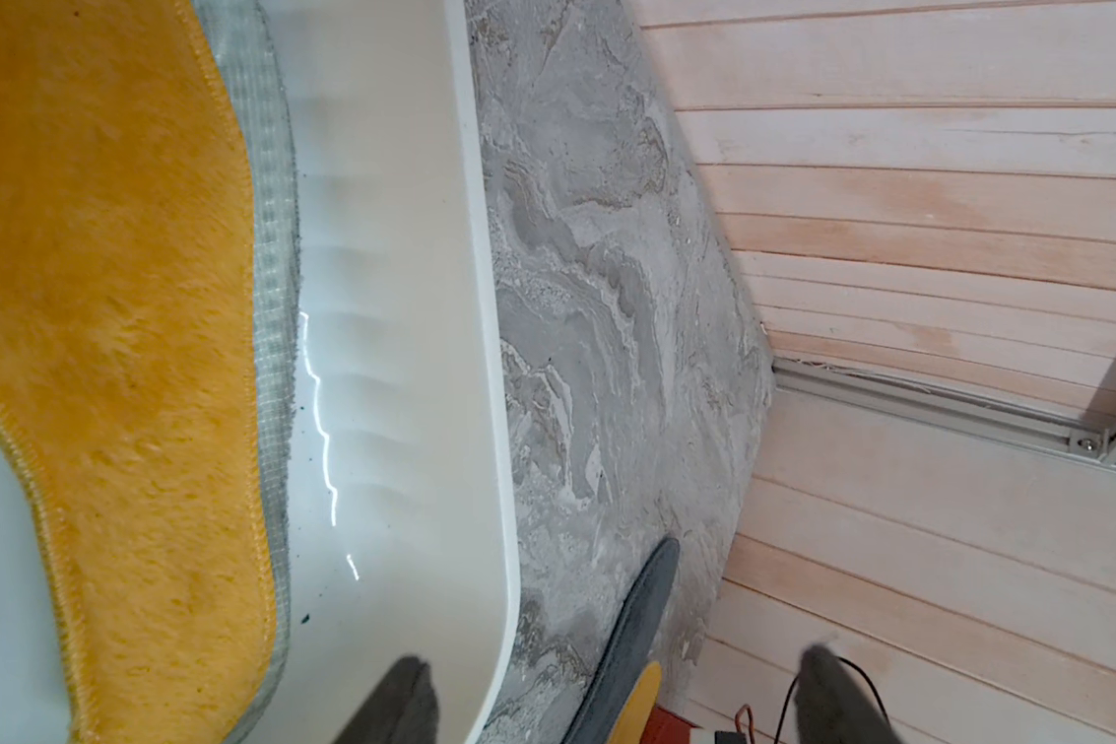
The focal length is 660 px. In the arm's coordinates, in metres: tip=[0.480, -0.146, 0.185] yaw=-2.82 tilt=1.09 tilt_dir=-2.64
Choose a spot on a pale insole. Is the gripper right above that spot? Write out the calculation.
Pale insole: pixel (268, 130)
Going straight down, the gripper lands at: (109, 447)
Gap right in the picture ≈ 0.056 m
Gap up in the picture ≈ 0.065 m
Picture right, in the arm's axes = (cos(yaw), sin(yaw)) = (cos(-2.82), sin(-2.82)) = (-0.949, -0.316)
Picture up, in the arm's axes = (-sin(yaw), cos(yaw)) = (0.316, -0.949)
Move = gap right * picture right + gap up * picture up = 0.056 * (-0.949, -0.316) + 0.065 * (0.316, -0.949) = (-0.033, -0.079) m
New position = tip + move = (0.480, -0.146) + (-0.033, -0.079) = (0.447, -0.225) m
Length of the move = sqrt((-0.033)^2 + (-0.079)^2) = 0.086 m
Lined up (within 0.02 m)? 0.086 >= 0.02, so no
